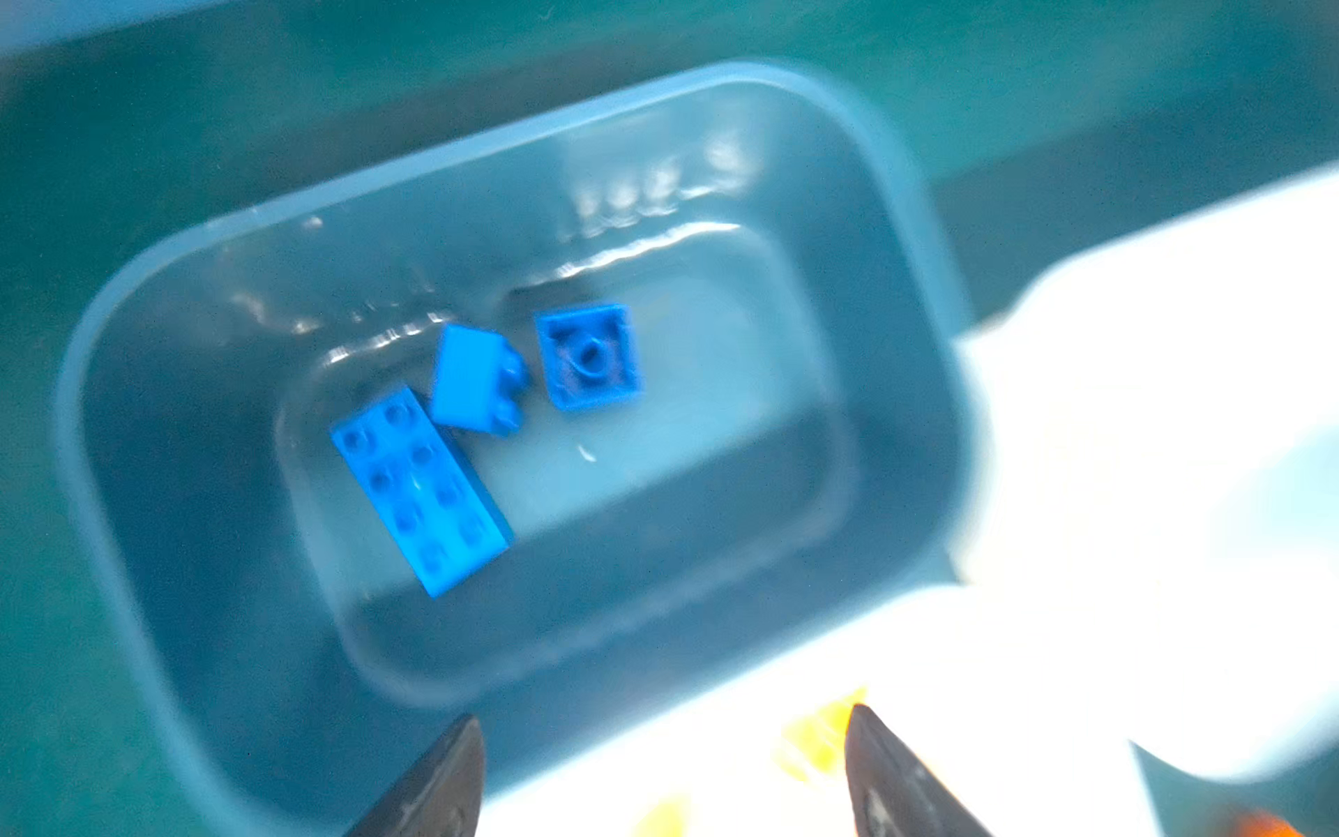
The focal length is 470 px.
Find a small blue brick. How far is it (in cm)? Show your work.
Position in the image: (420, 483)
Edge pixels: (371, 405), (474, 571)
Apparent size = √((474 - 371)² + (571 - 405)²) = 195 px
Physical size ≈ 6.7 cm
Depth = focal length · physical size / apparent size = 470 · 6.7 / 195 = 16.1 cm
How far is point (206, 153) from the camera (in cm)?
18.3
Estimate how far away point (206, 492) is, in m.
0.147
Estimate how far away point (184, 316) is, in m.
0.133
